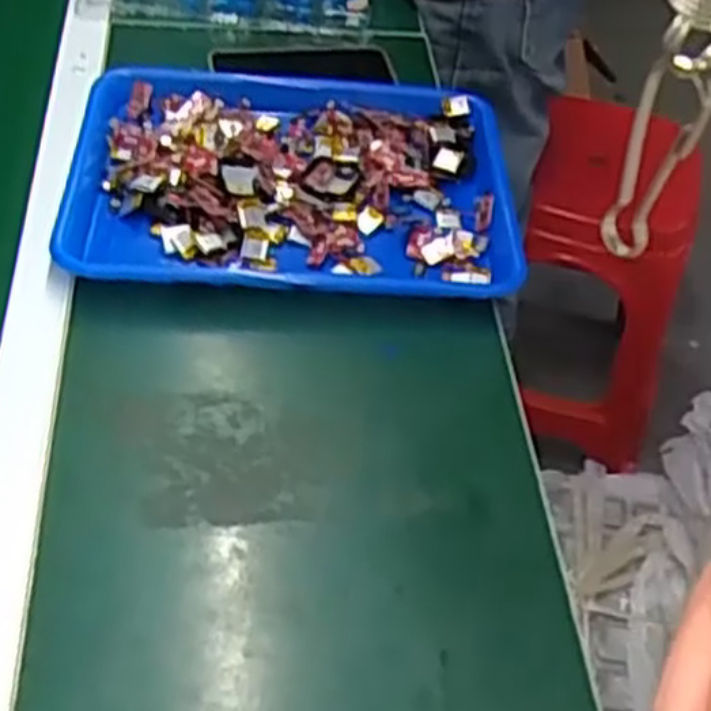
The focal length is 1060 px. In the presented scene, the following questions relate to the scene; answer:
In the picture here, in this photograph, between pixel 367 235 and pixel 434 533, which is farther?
pixel 367 235

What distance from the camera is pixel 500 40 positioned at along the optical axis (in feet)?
3.323

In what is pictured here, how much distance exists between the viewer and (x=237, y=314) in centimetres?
73.3

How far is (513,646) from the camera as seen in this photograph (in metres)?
0.581

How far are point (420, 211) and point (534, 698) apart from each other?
37.5 centimetres

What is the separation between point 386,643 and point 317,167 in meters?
0.378

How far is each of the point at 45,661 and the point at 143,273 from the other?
27.2 centimetres

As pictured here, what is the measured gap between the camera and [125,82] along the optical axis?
846 millimetres

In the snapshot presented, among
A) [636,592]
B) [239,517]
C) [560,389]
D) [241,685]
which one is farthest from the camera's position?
[560,389]

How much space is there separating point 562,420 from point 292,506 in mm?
879

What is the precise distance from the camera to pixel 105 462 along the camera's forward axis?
0.632 m

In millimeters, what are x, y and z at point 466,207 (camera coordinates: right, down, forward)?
(85, -113, 805)

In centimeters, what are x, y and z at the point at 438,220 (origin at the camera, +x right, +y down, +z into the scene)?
(6.3, -10.2, 79.6)

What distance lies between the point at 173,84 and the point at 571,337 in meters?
1.084

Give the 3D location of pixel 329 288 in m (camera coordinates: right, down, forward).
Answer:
(-0.018, -0.046, 0.724)

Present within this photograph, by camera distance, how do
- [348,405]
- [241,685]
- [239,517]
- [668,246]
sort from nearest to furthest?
1. [241,685]
2. [239,517]
3. [348,405]
4. [668,246]

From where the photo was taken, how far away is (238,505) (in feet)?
2.033

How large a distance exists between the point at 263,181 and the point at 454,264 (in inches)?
6.17

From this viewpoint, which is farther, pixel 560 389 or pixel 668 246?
pixel 560 389

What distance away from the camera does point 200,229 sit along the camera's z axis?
2.449 ft

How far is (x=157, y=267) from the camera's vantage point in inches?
28.34

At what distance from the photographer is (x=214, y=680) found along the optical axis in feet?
1.804
